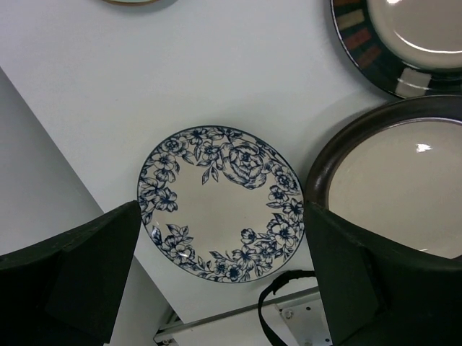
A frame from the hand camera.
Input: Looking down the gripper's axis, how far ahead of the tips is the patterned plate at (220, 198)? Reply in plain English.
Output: About 12.7 cm along the axis.
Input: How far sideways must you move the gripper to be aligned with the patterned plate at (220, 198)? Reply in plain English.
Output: 0.9 cm to the left to line up with the patterned plate at (220, 198).
